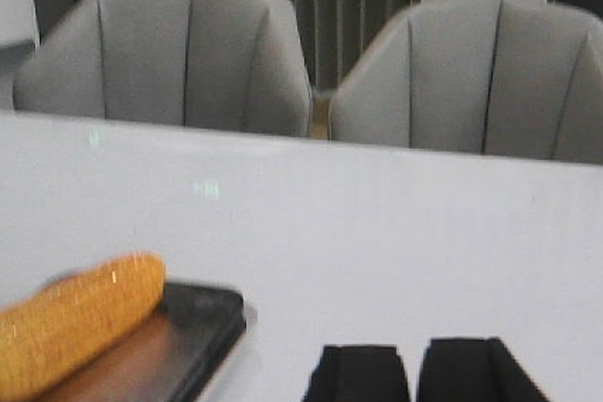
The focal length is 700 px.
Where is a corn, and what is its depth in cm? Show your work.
Location: (21, 350)
Endpoints: (38, 293), (82, 364)
Apparent span = √((82 − 38)² + (364 − 293)²) = 84 px
Real span ≈ 4.5 cm
Distance from the camera = focal length × real span ÷ apparent span = 700 × 4.5 ÷ 84 = 37.5 cm
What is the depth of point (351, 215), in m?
0.705
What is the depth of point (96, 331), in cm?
38.9
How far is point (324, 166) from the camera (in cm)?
83.5
